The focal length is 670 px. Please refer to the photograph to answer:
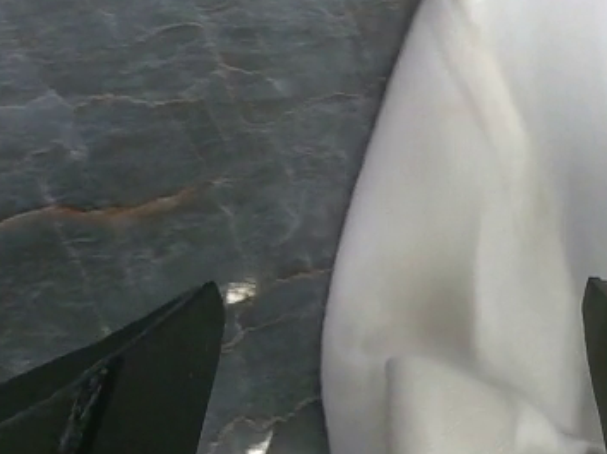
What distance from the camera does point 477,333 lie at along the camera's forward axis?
8.43 inches

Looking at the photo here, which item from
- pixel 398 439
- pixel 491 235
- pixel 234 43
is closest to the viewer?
pixel 398 439

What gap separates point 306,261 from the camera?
19.9 centimetres

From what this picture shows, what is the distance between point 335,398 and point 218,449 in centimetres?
3.4

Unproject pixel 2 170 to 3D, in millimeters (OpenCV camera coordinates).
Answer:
(-70, -14, 171)

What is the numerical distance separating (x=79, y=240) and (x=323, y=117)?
7.6cm

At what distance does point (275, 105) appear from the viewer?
0.198 m

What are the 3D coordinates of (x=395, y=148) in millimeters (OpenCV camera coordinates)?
(29, -25, 209)

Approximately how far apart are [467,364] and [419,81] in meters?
0.092

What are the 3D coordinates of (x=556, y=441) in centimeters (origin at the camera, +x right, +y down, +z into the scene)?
(8.3, 7.1, 21.2)

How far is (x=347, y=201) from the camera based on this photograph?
0.673 ft

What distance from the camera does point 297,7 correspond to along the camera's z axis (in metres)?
0.203

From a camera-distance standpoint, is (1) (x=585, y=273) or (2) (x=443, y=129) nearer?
(2) (x=443, y=129)

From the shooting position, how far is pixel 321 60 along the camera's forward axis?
205mm

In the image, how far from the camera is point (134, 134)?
0.183m

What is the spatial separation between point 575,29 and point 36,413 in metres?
0.225

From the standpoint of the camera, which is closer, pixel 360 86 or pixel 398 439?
pixel 398 439

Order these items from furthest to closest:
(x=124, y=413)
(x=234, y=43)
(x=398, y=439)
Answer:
(x=234, y=43) > (x=398, y=439) > (x=124, y=413)

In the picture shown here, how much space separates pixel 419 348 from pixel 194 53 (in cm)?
10.7

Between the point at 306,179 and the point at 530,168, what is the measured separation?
0.274ft

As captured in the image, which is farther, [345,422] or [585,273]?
[585,273]

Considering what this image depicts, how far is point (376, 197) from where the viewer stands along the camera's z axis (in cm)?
20.6

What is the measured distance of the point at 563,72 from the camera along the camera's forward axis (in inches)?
9.31
